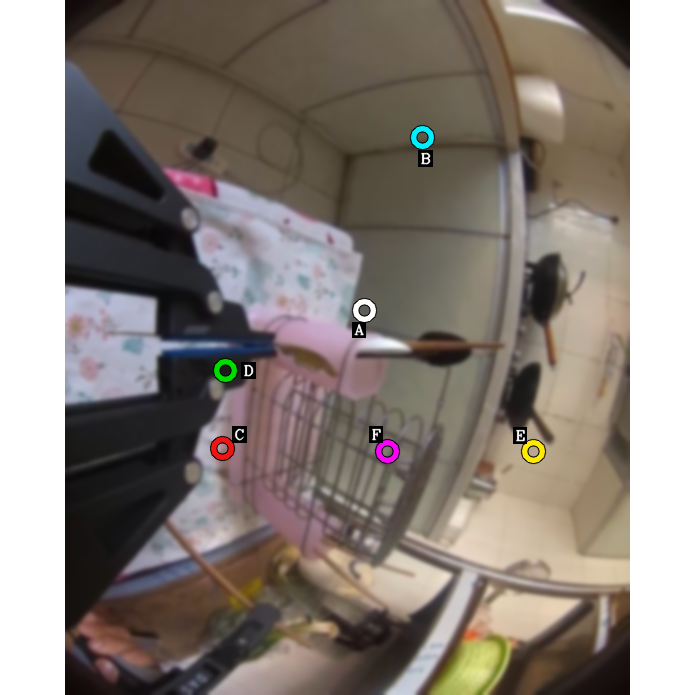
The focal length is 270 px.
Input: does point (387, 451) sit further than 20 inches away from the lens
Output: yes
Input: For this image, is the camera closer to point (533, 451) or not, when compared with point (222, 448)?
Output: no
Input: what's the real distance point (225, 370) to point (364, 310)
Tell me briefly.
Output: From point (225, 370) to point (364, 310) it is 37.3 inches.
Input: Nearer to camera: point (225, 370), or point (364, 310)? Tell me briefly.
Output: Checking point (225, 370) against point (364, 310), the one with less depth is point (225, 370).
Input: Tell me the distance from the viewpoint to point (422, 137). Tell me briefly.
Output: The camera is separated from point (422, 137) by 29.5 inches.
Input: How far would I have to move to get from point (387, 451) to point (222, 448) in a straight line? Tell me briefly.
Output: Point (387, 451) and point (222, 448) are 31.0 inches apart.
